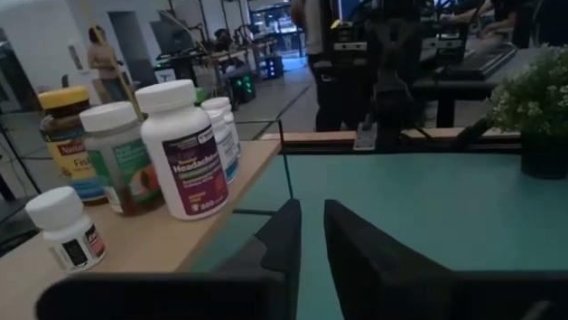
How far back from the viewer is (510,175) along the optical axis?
0.53 m

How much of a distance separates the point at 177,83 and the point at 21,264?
0.726 feet

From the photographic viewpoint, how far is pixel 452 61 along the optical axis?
1.365 feet

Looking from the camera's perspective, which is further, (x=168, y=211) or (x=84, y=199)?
(x=84, y=199)

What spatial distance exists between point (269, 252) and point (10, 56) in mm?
6371

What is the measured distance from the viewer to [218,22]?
480.0 centimetres

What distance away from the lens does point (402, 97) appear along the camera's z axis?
0.62 m

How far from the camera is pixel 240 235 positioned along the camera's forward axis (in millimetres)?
494

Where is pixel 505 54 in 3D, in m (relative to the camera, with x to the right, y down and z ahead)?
(0.823, -0.392, 1.075)

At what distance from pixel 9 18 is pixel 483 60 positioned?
6.14 meters

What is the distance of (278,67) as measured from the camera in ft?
16.61

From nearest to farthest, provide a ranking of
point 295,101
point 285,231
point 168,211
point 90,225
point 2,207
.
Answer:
point 285,231
point 90,225
point 168,211
point 2,207
point 295,101

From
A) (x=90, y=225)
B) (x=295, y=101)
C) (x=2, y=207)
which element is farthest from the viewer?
(x=295, y=101)

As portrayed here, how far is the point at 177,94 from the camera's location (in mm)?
252

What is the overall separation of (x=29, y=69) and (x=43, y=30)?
0.66 metres

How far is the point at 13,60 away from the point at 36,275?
611.1cm

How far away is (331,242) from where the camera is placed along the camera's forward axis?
9.1 cm

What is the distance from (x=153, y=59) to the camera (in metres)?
4.72

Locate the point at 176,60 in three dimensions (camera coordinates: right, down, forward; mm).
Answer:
(-1577, -1463, 4294)

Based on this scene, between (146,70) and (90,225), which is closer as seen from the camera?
(90,225)

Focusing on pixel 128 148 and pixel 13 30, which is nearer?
pixel 128 148

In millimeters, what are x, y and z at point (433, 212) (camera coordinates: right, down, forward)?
(242, 85, 468)

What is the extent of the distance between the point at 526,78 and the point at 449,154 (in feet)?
0.71
